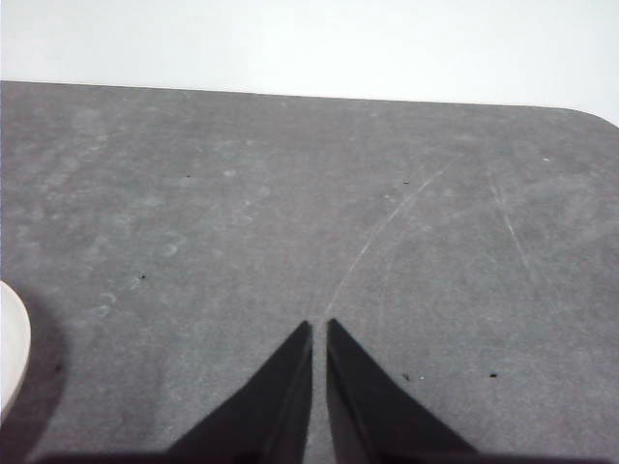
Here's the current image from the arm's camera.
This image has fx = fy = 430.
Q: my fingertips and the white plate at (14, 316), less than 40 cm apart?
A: Yes.
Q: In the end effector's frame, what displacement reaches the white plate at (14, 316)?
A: 17.4 cm left, 6.4 cm down and 11.1 cm forward.
